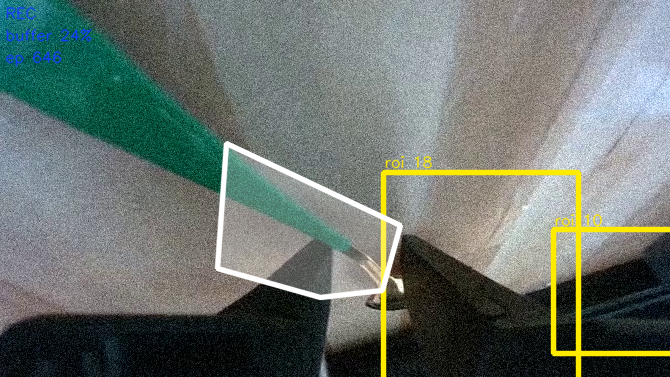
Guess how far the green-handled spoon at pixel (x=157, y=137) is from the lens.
0.058 metres.
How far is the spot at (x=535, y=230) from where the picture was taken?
0.143 metres.
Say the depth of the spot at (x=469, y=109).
0.078 metres.
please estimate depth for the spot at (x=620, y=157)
0.116 metres.
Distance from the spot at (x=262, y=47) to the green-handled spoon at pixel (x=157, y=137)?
0.024 metres.
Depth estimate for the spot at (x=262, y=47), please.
0.055 metres.
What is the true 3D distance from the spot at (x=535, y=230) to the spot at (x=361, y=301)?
0.081 metres.
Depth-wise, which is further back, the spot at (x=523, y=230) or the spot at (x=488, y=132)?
The spot at (x=523, y=230).
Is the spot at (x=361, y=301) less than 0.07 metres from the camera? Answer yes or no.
No.
